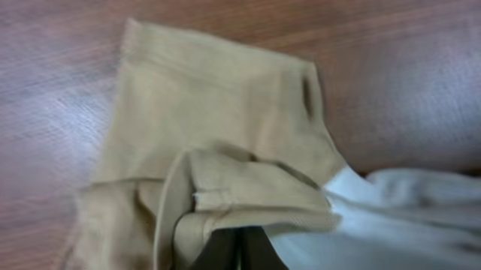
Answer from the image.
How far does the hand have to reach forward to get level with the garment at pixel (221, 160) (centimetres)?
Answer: about 1.9 centimetres
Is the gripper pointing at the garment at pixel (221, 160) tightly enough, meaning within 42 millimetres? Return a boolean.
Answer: true
